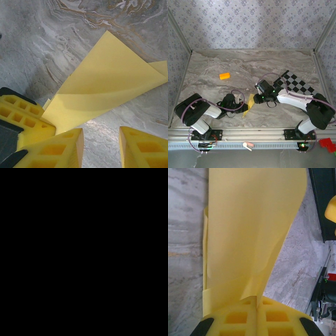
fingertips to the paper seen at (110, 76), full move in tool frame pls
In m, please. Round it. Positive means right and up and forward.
(0.01, 0.01, 0.07)
